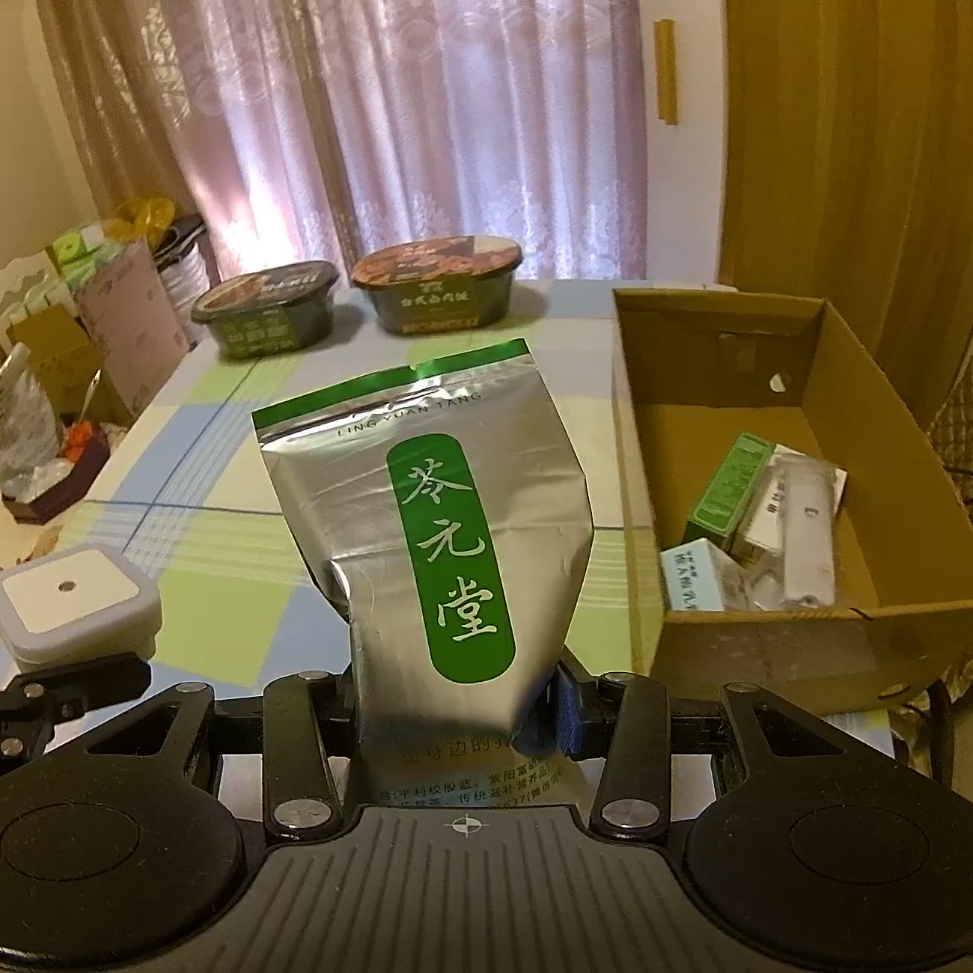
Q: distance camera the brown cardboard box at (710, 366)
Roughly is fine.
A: about 0.48 meters
